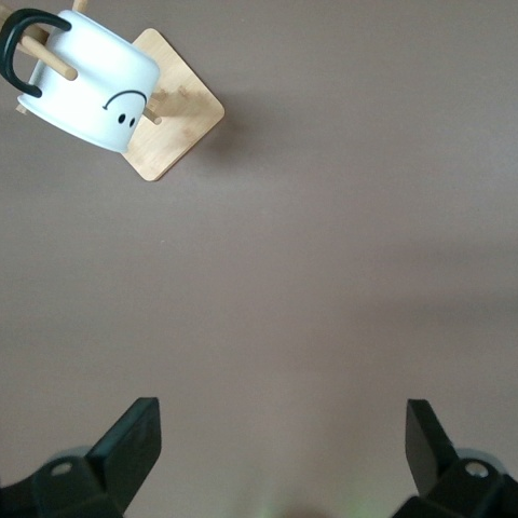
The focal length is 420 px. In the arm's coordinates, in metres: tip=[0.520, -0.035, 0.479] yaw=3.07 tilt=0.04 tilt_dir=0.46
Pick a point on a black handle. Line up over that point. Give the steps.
Black handle: at (19, 18)
Spot straight below the gripper: (314, 269)
Error right in the image ≈ -0.204 m
Error up in the image ≈ 0.227 m
Image right, in the arm's axes = (cos(yaw), sin(yaw)) = (cos(3.07), sin(3.07)) = (-0.997, 0.072)
Image up, in the arm's axes = (-sin(yaw), cos(yaw)) = (-0.072, -0.997)
Move = error right · image right + error up · image up = -0.204 · (-0.997, 0.072) + 0.227 · (-0.072, -0.997) = (0.187, -0.241) m
Target = tip + move = (0.520, -0.035) + (0.187, -0.241) = (0.707, -0.276) m
Length of the move = √(0.187² + (-0.241)²) = 0.305 m
Already lined up (within 0.02 m)? 0.305 ≥ 0.02, so no
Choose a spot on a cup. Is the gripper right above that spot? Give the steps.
Cup: at (98, 107)
Spot straight below the gripper: (314, 269)
Error right in the image ≈ -0.172 m
Error up in the image ≈ 0.175 m
Image right, in the arm's axes = (cos(yaw), sin(yaw)) = (cos(3.07), sin(3.07)) = (-0.997, 0.072)
Image up, in the arm's axes = (-sin(yaw), cos(yaw)) = (-0.072, -0.997)
Move = error right · image right + error up · image up = -0.172 · (-0.997, 0.072) + 0.175 · (-0.072, -0.997) = (0.159, -0.187) m
Target = tip + move = (0.520, -0.035) + (0.159, -0.187) = (0.679, -0.222) m
Length of the move = √(0.159² + (-0.187)²) = 0.245 m
Lined up (within 0.02 m)? 0.245 ≥ 0.02, so no
